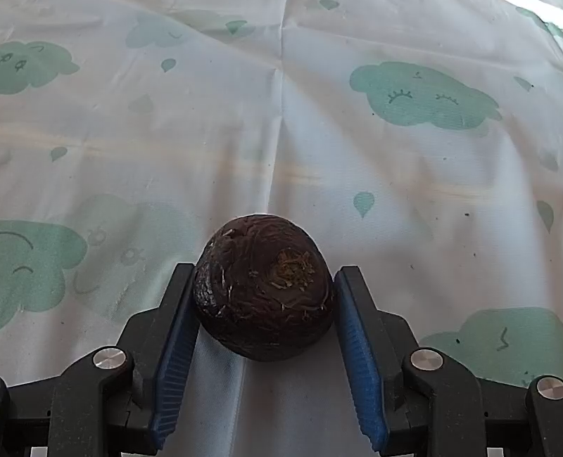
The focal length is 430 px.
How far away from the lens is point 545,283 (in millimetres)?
133

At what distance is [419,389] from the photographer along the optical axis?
75 millimetres

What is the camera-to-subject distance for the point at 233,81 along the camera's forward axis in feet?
0.591

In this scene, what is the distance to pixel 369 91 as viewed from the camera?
0.592 feet

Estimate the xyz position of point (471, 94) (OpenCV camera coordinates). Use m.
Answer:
(0.090, -0.060, 0.183)

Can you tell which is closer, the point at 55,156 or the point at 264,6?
the point at 55,156

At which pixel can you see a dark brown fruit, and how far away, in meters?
(263, 287), 0.104 meters

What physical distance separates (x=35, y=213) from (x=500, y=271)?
0.166 metres

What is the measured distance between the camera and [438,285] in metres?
0.133

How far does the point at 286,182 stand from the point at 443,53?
120mm

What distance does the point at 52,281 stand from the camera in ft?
0.420

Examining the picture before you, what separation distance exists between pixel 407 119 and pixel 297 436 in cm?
12.9

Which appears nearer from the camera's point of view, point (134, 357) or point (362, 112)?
point (134, 357)

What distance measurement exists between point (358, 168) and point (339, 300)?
6.2cm

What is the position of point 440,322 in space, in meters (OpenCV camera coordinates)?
(0.049, 0.030, 0.127)

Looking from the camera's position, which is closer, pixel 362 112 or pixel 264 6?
pixel 362 112

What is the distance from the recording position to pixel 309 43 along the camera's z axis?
198 mm

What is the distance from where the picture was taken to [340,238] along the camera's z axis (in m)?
0.141
